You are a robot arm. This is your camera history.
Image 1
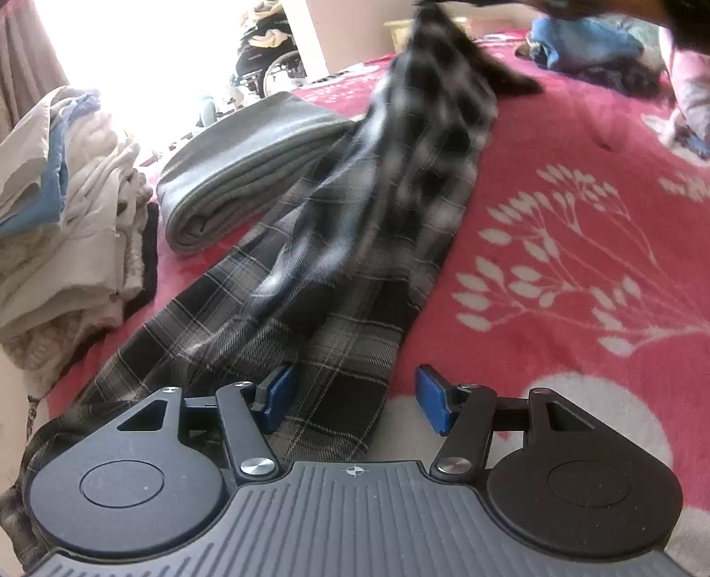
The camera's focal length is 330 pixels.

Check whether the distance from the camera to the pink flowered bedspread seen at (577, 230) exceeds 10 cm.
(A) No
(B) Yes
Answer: B
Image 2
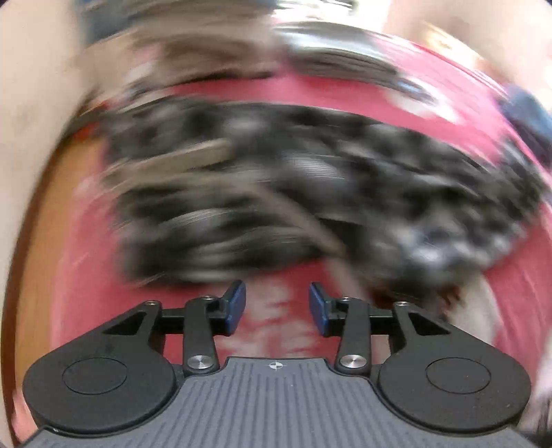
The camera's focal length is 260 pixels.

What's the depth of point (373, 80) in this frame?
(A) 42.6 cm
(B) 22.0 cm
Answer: A
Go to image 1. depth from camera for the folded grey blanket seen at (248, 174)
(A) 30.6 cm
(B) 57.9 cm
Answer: A
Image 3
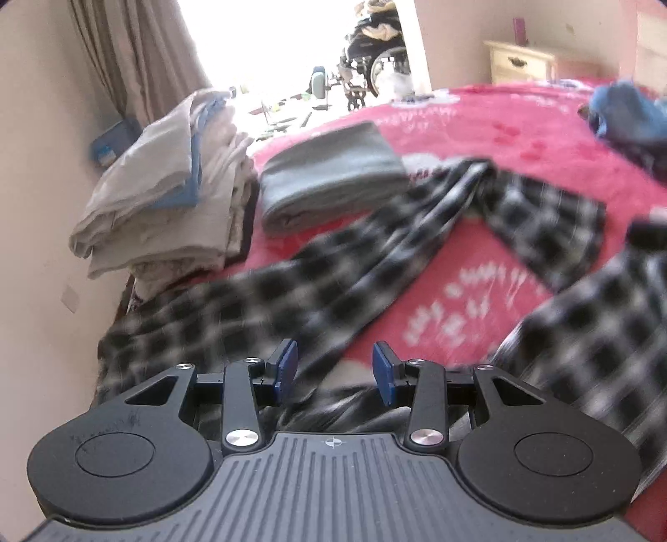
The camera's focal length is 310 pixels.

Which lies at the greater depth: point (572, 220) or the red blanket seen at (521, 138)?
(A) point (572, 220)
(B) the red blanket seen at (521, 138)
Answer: B
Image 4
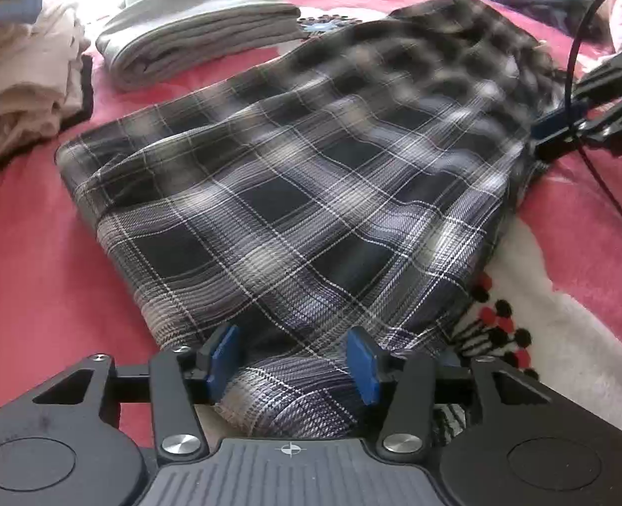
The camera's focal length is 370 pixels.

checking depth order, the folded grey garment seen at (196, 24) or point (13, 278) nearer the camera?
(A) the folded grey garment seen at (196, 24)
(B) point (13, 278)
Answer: B
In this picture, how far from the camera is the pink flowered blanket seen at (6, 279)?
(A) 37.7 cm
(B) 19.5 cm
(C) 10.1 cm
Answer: B
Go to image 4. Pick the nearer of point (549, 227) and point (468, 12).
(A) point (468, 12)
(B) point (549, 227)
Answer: B
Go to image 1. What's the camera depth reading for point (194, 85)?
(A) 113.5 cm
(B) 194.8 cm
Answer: B
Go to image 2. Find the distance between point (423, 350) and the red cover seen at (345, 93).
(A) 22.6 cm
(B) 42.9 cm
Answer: B
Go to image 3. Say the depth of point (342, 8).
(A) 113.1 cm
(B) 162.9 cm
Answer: B
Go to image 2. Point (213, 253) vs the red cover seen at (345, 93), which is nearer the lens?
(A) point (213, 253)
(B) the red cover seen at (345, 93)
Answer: A
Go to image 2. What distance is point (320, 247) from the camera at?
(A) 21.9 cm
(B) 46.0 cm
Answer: A
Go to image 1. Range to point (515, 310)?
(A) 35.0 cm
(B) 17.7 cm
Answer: B
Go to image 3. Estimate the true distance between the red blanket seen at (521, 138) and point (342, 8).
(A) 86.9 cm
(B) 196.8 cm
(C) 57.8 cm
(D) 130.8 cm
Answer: B
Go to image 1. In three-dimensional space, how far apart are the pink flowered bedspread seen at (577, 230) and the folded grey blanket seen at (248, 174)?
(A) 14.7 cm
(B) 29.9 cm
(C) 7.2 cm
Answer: B
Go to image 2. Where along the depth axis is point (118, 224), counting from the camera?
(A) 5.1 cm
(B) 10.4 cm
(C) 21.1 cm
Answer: C
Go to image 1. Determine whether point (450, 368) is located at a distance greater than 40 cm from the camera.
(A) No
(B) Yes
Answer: A
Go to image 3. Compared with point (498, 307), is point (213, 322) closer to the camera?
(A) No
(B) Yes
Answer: A
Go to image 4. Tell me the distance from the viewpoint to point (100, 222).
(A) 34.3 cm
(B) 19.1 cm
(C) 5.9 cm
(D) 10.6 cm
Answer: B
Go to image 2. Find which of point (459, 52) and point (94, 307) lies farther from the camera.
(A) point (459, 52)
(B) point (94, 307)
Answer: A
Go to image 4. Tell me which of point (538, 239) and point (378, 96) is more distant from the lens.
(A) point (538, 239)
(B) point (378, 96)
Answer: B
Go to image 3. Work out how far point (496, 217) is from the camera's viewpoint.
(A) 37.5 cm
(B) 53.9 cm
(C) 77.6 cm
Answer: A
